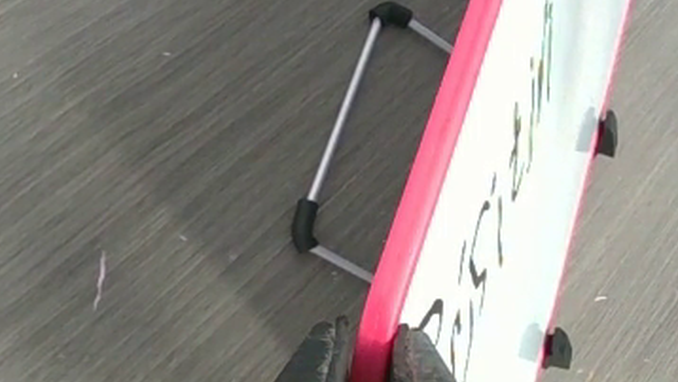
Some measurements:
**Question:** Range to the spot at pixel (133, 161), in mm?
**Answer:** 375 millimetres.

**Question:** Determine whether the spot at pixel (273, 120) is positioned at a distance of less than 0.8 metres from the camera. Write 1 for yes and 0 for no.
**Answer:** 1

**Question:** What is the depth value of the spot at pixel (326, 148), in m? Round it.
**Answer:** The camera is 0.42 metres from the spot at pixel (326, 148).

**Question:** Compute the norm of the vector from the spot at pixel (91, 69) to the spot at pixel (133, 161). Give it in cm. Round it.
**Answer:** The distance is about 5 centimetres.

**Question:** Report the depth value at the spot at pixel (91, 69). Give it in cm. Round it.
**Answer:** 38 centimetres.

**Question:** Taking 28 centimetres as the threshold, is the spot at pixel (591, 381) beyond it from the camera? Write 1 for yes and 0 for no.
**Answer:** 1

